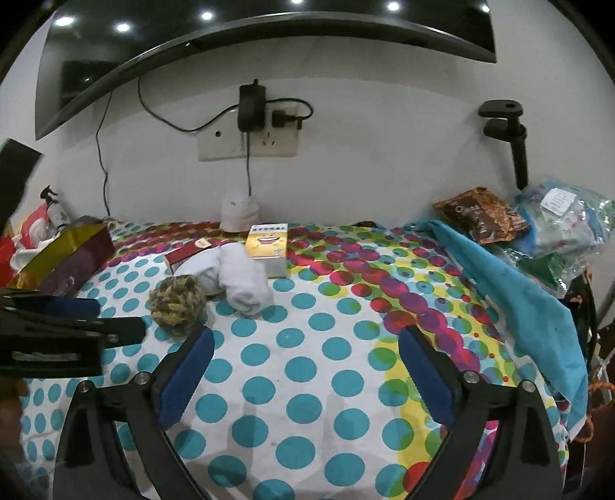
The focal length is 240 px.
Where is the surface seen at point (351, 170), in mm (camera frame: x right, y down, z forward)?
(71, -143, 352)

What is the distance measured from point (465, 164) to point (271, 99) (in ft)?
1.110

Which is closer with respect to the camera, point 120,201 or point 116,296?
point 116,296

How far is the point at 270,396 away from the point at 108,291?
26.4cm

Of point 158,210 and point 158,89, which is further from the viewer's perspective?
point 158,210

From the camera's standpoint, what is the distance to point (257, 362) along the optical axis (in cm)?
17.6

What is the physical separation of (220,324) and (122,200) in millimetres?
443

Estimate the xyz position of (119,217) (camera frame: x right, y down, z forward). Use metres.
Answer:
(-0.452, -0.105, 0.432)

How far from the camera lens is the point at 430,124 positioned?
29.2 centimetres

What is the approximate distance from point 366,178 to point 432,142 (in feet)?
0.430

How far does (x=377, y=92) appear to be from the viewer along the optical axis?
0.278 m

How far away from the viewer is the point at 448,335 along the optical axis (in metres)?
0.191

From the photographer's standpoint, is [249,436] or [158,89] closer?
[249,436]

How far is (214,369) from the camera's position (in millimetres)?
166

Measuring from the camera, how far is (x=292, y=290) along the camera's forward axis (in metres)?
0.253

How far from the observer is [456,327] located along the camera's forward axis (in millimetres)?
199

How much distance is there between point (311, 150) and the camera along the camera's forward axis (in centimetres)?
34.0

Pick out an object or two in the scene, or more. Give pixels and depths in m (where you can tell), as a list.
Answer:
- blue cloth [511, 285]
- brown snack bag [481, 215]: 0.276 m
